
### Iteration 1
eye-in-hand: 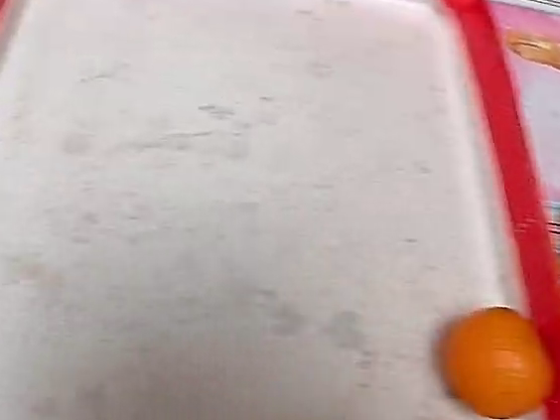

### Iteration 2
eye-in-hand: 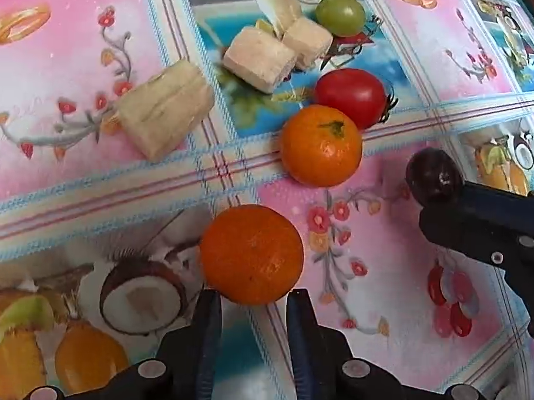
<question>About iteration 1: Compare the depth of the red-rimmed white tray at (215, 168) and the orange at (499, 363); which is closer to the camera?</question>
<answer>The orange</answer>
